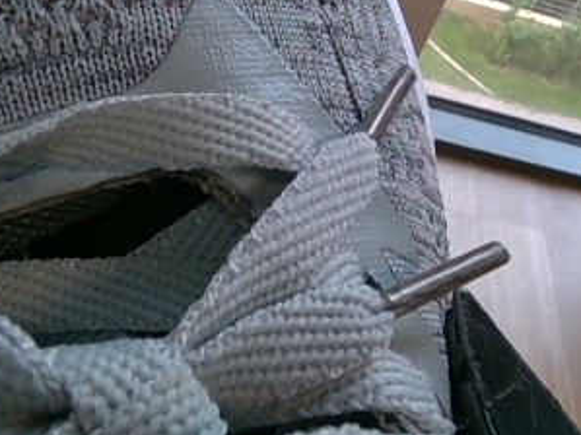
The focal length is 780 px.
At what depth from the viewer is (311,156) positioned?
0.269ft

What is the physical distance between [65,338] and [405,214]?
0.039 meters

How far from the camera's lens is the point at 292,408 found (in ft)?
0.231

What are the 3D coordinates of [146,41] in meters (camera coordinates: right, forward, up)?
(-0.017, 0.092, 0.021)

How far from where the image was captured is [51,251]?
82mm

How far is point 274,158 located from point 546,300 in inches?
37.50

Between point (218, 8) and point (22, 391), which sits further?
point (218, 8)

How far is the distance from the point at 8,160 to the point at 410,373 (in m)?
0.044

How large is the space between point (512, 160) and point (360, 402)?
97.8 cm

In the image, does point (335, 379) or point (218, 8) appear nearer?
point (335, 379)

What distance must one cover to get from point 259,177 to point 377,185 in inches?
0.59

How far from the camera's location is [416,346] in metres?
0.079

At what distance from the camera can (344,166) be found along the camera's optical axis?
0.265 feet

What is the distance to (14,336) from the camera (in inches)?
2.57

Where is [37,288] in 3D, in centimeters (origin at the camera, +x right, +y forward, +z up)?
(-2.4, 7.9, -0.7)

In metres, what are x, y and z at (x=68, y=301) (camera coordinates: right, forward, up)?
(-0.021, 0.078, -0.008)

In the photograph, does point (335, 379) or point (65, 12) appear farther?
point (65, 12)

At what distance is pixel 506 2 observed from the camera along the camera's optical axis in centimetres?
92.7

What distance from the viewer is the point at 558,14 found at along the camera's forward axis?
0.932m

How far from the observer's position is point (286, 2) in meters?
0.096
